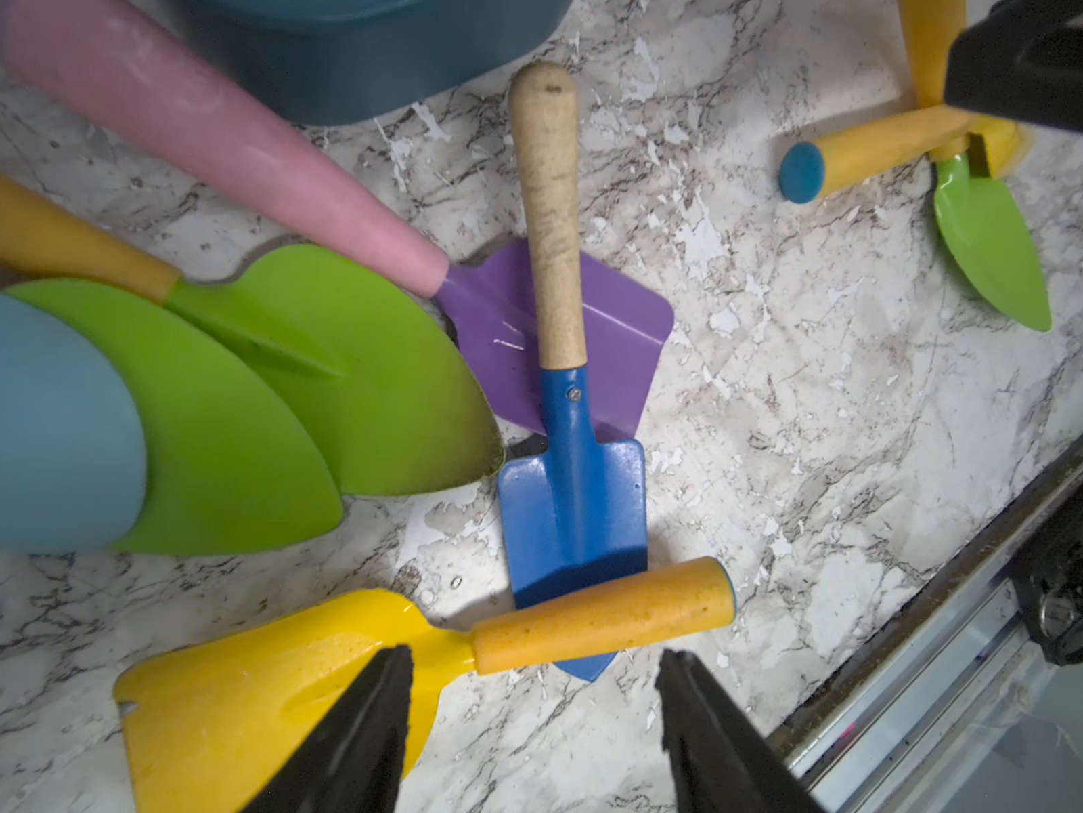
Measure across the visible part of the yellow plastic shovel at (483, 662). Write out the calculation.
Real size ≈ 19.7 cm
Opposite edges: (125, 737), (733, 610)
Size in pixels = √((733 − 125)² + (737 − 610)²) = 621 px
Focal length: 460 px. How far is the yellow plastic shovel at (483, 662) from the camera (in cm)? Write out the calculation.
Depth = focal length × real size / size in pixels = 460 × 19.7 / 621 = 14.6 cm
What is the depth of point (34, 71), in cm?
9.2
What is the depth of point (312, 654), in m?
0.146
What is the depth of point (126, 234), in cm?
14.4
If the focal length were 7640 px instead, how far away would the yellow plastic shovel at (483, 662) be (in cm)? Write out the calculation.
Depth = focal length × real size / size in pixels = 7640 × 19.7 / 621 = 242.4 cm
